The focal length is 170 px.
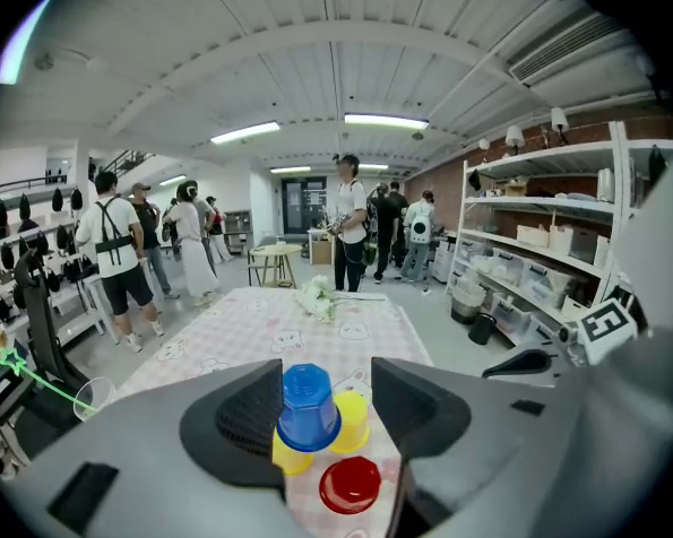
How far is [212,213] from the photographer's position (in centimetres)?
209.5

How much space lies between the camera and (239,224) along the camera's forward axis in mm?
4227

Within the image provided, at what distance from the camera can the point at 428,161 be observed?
13.688 feet

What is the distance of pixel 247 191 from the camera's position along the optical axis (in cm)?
403.0

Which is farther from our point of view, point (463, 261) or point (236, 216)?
point (236, 216)

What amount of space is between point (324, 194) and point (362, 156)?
5.458ft

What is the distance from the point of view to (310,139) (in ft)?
11.300

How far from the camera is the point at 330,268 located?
349.3cm

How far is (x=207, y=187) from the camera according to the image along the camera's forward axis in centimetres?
382.3

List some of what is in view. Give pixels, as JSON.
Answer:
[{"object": "yellow cup", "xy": [286, 453]}, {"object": "red cup", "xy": [348, 485]}, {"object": "upturned blue cup", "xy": [308, 406]}]

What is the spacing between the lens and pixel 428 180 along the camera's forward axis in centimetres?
425.7

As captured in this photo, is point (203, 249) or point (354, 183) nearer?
point (354, 183)

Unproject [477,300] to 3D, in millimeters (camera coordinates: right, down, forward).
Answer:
(1564, 325, 1580)

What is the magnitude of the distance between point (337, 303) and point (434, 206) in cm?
458.4

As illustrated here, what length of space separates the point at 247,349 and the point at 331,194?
5596 mm

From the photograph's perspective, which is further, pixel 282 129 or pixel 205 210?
pixel 282 129

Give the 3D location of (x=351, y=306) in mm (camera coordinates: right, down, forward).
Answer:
(49, 125, 553)

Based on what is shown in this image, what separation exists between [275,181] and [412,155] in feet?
13.908
